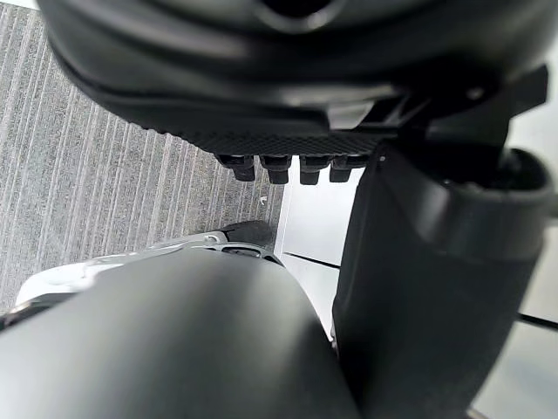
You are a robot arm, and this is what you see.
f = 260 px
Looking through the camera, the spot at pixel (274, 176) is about 18 cm away.
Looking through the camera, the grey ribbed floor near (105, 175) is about 56 cm away.
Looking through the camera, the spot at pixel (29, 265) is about 52 cm away.
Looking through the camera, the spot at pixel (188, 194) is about 60 cm away.
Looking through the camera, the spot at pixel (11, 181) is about 52 cm away.
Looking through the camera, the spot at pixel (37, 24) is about 53 cm away.
